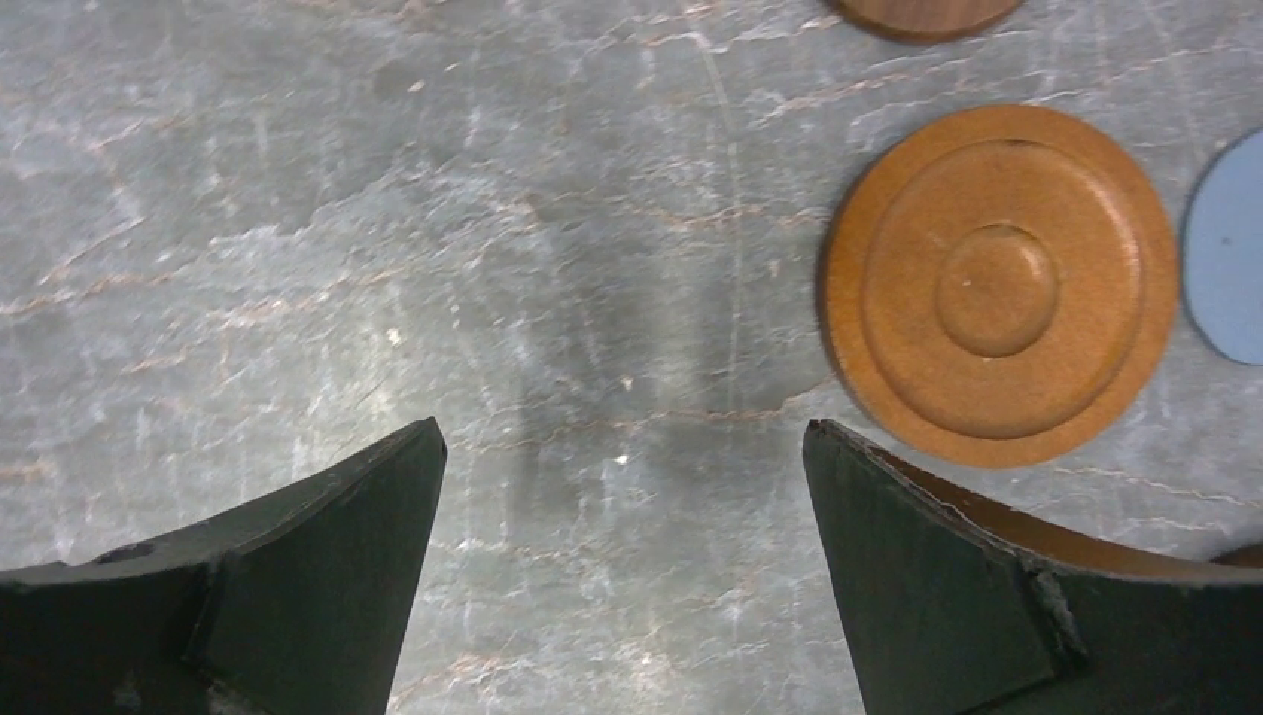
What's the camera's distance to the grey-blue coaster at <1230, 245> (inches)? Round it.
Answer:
8 inches.
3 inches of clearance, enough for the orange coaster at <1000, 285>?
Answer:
no
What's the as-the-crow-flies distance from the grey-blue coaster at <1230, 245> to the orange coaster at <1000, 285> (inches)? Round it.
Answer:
It's about 3 inches.
